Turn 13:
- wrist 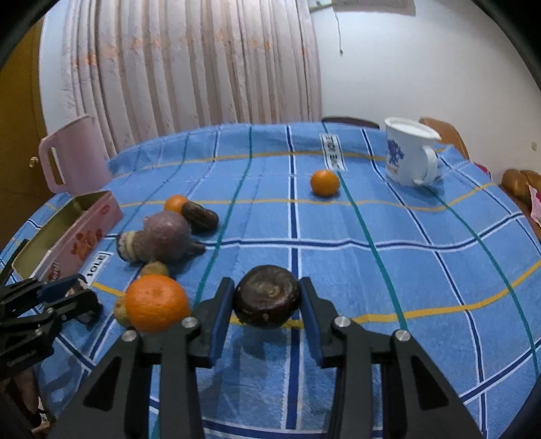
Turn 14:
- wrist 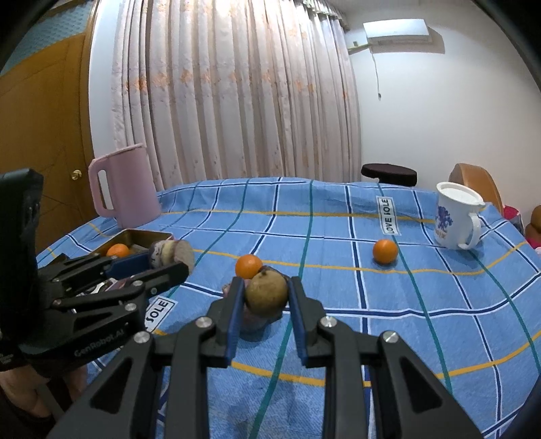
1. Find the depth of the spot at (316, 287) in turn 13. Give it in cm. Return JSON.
{"result_cm": 14.9}
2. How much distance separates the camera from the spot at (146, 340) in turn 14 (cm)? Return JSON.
{"result_cm": 6.1}
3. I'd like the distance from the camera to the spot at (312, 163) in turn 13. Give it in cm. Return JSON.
{"result_cm": 34.6}
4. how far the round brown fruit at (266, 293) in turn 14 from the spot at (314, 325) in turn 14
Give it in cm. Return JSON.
{"result_cm": 3.8}
